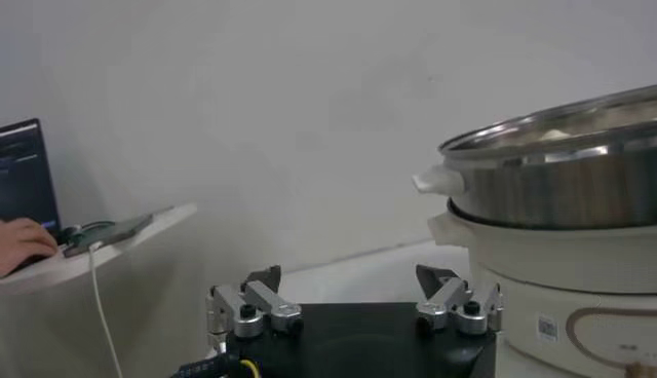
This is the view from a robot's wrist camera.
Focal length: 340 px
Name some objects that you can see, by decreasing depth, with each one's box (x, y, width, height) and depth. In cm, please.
- black laptop: [0, 119, 62, 119]; 68.2 cm
- dark smartphone: [63, 215, 90, 43]; 45.4 cm

